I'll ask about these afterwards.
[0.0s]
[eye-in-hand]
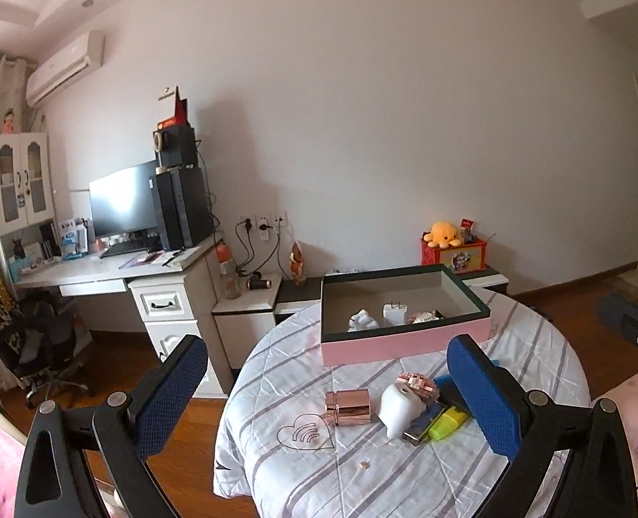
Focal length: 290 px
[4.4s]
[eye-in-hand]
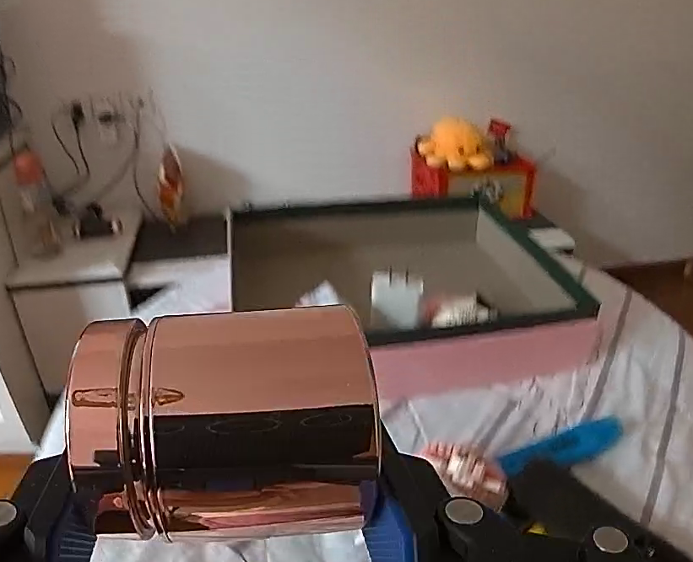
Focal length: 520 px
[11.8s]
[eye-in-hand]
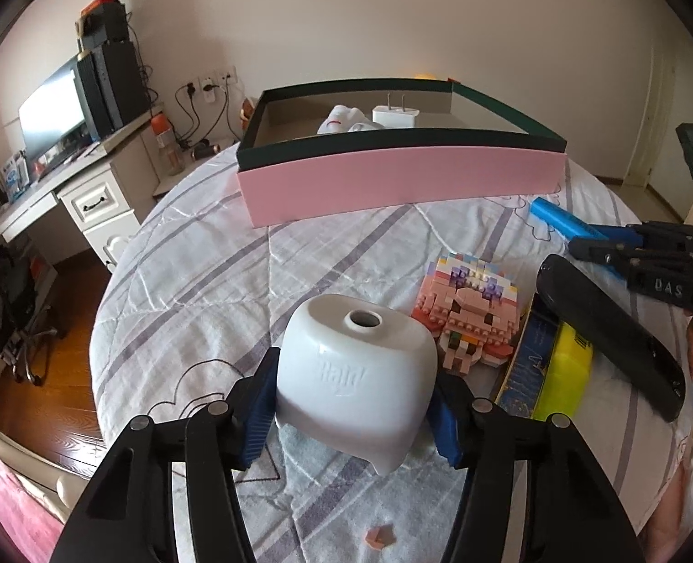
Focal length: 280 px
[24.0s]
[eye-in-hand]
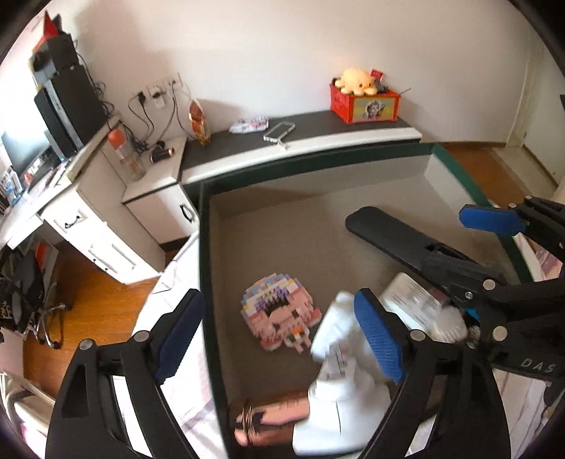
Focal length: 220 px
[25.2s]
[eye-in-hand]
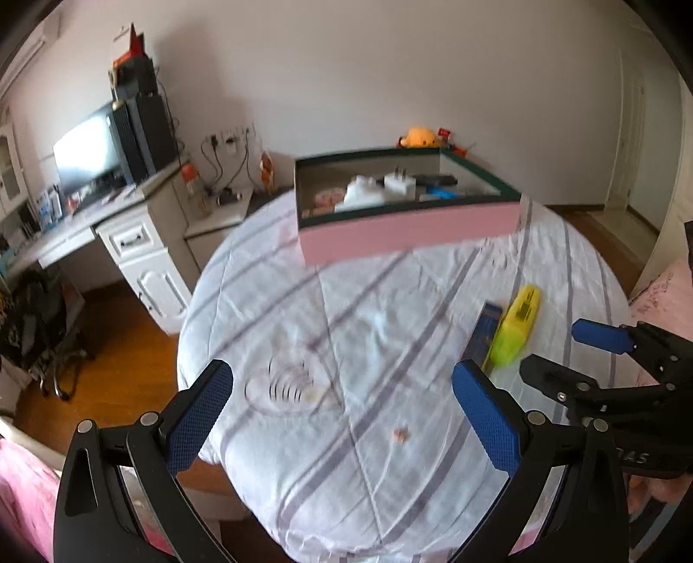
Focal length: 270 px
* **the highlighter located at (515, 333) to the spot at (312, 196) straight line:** 34 centimeters
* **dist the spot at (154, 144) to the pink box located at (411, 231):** 114 centimeters
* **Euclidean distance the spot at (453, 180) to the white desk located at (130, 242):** 108 centimeters
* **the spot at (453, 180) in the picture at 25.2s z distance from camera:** 31 centimeters
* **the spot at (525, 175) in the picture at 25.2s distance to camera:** 150 centimeters
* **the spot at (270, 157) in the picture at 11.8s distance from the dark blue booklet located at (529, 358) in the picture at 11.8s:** 18 centimeters
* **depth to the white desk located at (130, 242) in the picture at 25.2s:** 79 centimeters
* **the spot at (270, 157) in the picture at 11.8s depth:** 16 centimeters
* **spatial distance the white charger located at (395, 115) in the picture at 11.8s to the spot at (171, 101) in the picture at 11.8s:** 126 centimeters
